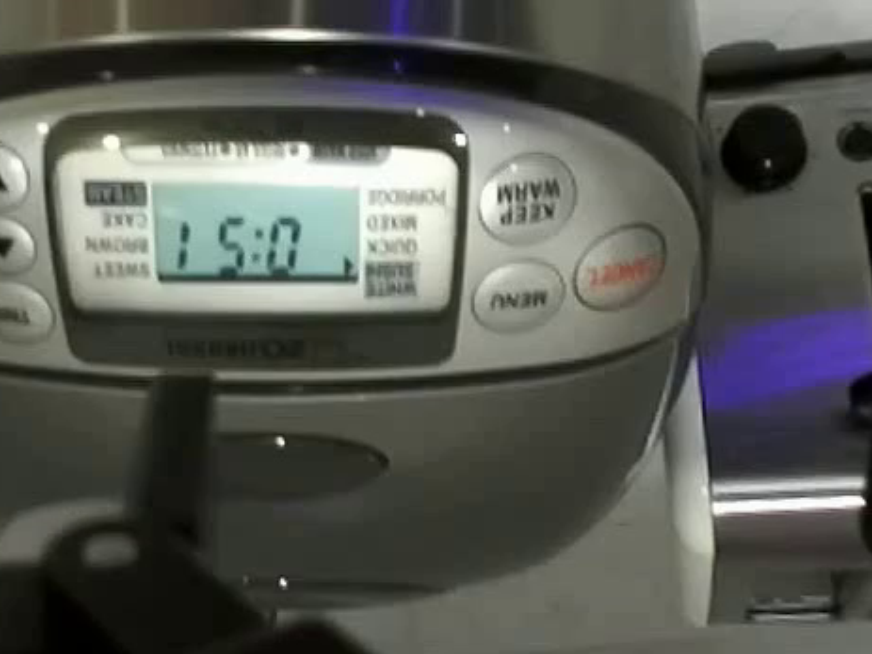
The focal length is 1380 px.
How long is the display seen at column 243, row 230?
approx. 0.043 metres

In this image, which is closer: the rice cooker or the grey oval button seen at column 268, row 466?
the rice cooker

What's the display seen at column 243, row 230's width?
approx. 0.021 metres

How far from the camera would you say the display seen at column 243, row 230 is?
approx. 0.296 metres

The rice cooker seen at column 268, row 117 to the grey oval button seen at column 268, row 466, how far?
approx. 0.092 metres

